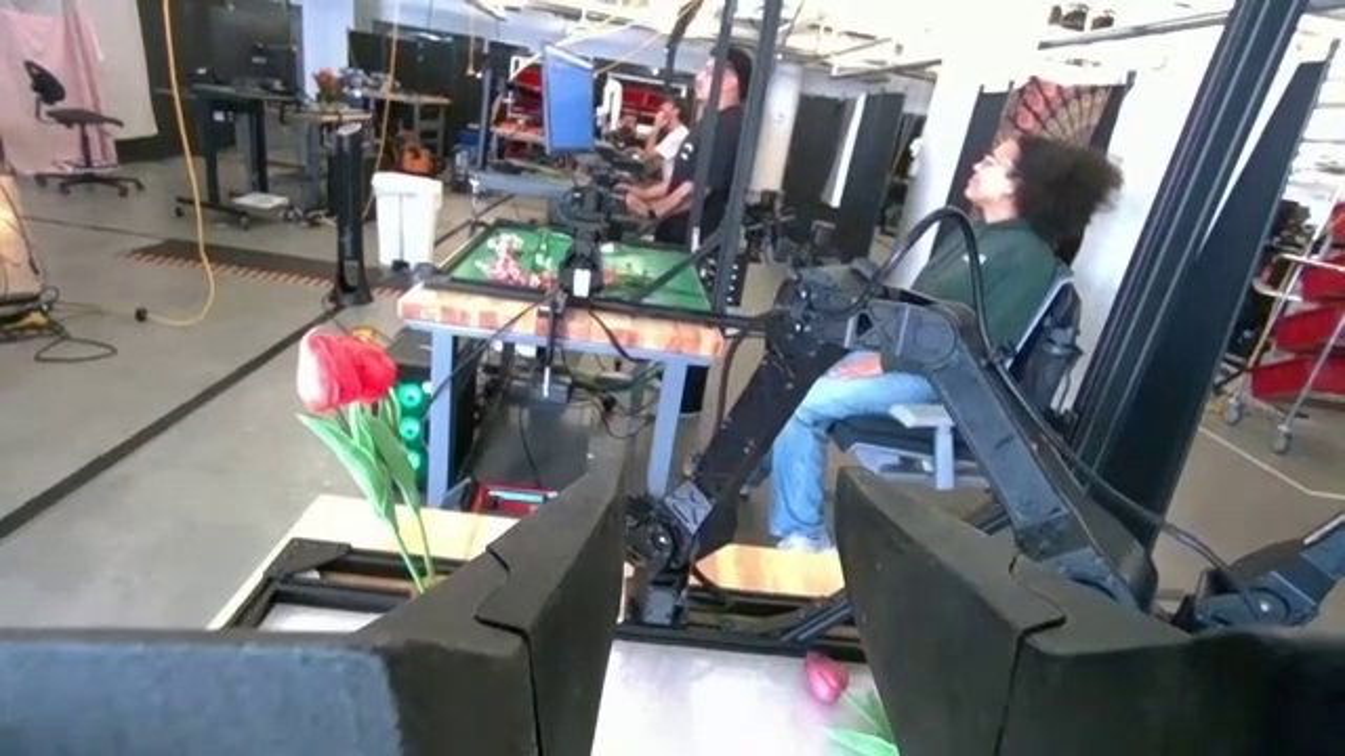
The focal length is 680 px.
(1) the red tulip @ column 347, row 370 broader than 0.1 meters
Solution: no
